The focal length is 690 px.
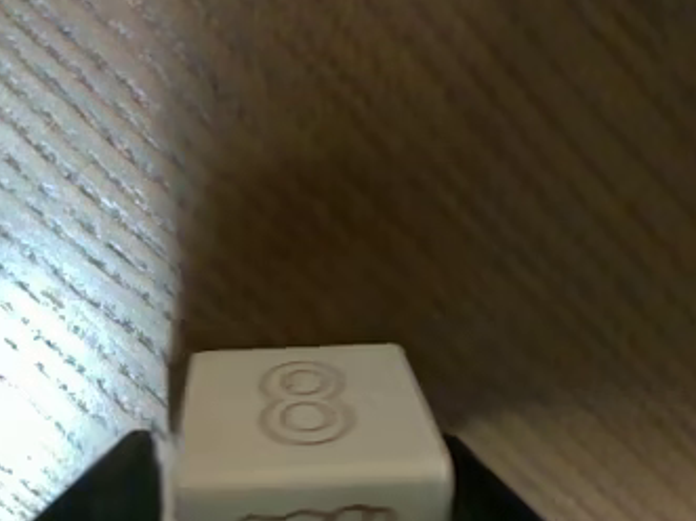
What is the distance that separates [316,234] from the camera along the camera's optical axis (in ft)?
0.310

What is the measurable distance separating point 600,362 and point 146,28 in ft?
0.268

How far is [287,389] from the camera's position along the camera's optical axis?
8.8cm

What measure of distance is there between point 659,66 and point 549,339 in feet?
0.135

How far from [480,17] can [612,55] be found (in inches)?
0.74

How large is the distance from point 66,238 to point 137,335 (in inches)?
0.67

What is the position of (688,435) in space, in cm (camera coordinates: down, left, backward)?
(2.8, -5.4, -11.6)

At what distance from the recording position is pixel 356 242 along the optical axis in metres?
0.096

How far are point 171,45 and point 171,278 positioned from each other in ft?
0.103

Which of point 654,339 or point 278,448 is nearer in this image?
point 278,448

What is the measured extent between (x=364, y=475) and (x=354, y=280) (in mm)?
31

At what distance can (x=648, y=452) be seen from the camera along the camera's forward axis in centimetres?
11.6

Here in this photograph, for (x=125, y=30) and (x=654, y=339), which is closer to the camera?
(x=125, y=30)

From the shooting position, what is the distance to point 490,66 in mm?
90

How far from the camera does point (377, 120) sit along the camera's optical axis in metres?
0.090

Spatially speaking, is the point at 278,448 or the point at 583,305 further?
the point at 583,305

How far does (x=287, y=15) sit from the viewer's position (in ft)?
0.274

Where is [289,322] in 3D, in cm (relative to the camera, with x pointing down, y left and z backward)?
(0.9, 0.9, -9.9)

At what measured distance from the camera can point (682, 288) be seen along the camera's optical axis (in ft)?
0.347

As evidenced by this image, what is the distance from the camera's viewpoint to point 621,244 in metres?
0.102

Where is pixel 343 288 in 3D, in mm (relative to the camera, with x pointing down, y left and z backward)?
(4, 1, -98)
